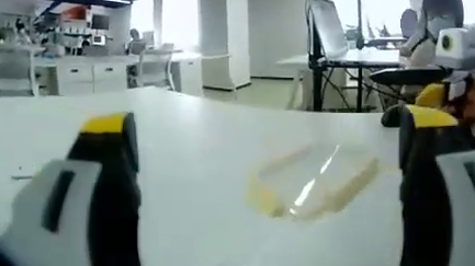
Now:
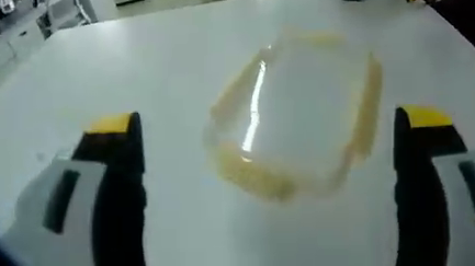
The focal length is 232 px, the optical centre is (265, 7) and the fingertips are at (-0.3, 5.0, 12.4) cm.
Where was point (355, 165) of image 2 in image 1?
[328, 213]
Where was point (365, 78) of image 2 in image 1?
[364, 172]
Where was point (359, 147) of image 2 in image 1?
[335, 204]
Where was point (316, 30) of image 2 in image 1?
[351, 141]
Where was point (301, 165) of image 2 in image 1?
[294, 202]
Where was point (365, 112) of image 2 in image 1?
[350, 187]
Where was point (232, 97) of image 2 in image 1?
[274, 167]
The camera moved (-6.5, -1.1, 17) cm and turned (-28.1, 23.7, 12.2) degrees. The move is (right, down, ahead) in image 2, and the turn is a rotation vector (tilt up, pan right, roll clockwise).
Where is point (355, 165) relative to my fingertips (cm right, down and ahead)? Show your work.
Match in image 1: (328, 213)
Lens distortion: too large to triangulate
Depth ≈ 14.8 cm
Right of the camera ≈ 7.6 cm
Down from the camera ≈ 13.2 cm
From the fingertips = (right, down, depth) - fingertips = (7.6, 13.2, 14.8) - (-0.3, 5.0, 12.4) = (7.9, 8.2, 2.4) cm
If I closed now, would that point be between the fingertips? no
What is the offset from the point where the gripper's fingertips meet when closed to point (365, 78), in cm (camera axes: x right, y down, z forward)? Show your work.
Match in image 1: (364, 172)
Lens distortion: too large to triangulate
Depth ≈ 24.0 cm
Right of the camera ≈ 11.6 cm
Down from the camera ≈ 8.2 cm
From the fingertips = (right, down, depth) - fingertips = (11.6, 8.2, 24.0) - (-0.3, 5.0, 12.4) = (11.9, 3.2, 11.6) cm
If I closed now, would that point be between the fingertips? no
